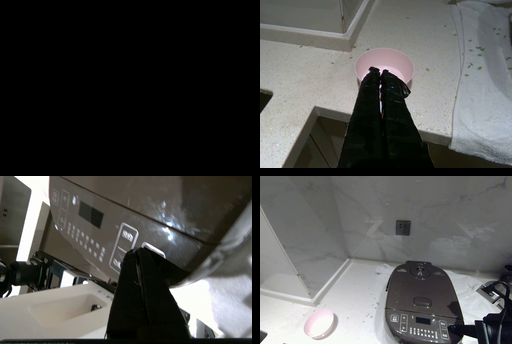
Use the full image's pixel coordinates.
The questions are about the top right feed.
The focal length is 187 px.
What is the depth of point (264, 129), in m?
0.368
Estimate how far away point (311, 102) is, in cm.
40.2
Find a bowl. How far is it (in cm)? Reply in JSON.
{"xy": [388, 58], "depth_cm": 43.4}
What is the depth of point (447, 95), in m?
0.397
